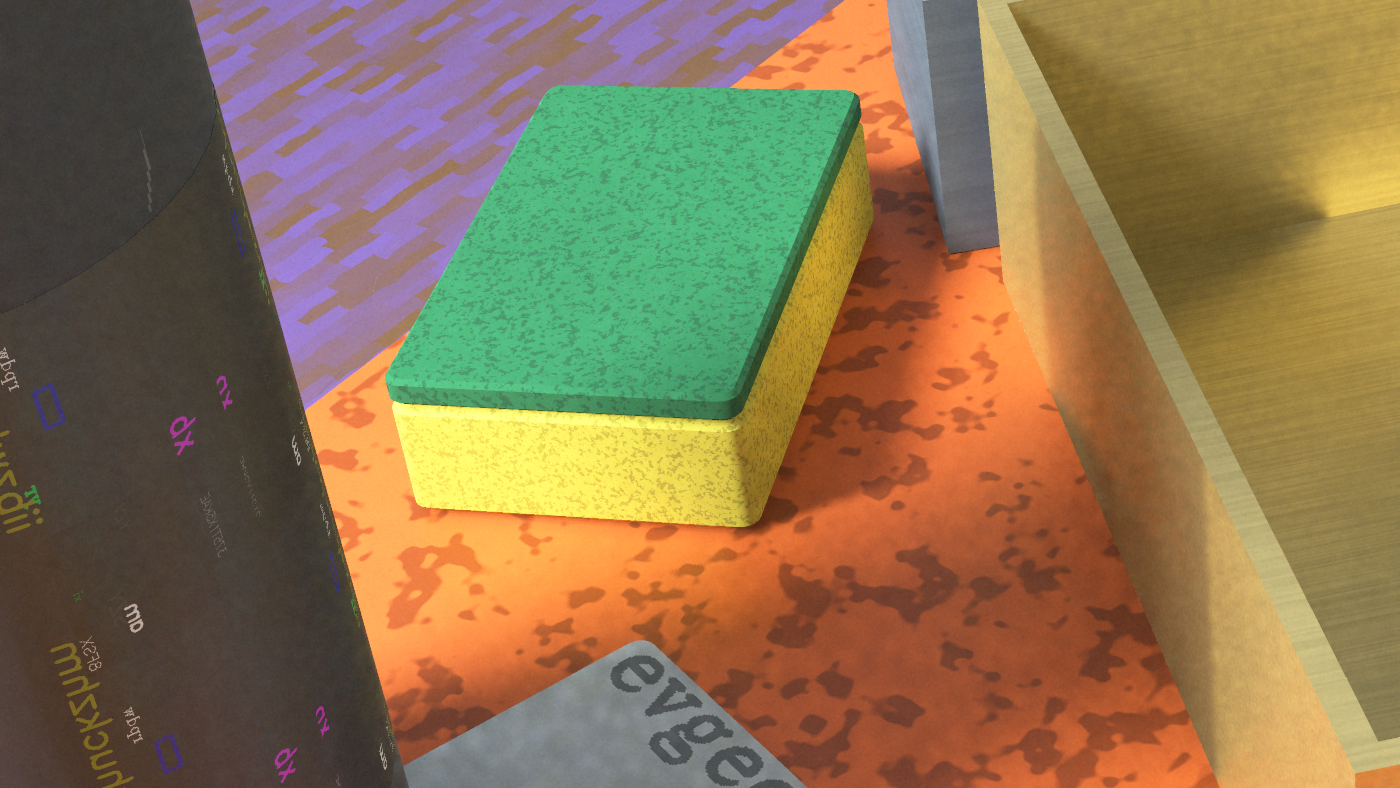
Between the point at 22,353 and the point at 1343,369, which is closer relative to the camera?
the point at 22,353

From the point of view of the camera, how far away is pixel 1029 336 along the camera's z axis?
56.5 cm

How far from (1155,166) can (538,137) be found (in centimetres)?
12.8

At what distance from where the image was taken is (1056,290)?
52.2cm

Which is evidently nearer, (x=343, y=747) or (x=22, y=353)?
(x=22, y=353)

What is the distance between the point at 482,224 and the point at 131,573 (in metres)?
0.21

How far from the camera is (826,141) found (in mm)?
576

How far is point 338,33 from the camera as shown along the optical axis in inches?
85.79

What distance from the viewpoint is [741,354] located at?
521 mm

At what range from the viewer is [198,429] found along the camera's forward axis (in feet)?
1.20

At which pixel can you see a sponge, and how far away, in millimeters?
(638, 306), 538 millimeters

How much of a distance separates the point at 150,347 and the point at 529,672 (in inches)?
6.59

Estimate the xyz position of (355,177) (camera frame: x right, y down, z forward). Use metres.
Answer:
(-0.243, -0.153, 2.003)

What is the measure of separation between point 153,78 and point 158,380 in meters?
0.04

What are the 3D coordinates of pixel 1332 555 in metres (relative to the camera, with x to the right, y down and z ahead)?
(0.111, 0.028, 0.498)

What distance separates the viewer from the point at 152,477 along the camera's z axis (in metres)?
0.36

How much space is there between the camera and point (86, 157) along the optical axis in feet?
1.11

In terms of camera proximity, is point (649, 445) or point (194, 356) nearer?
point (194, 356)
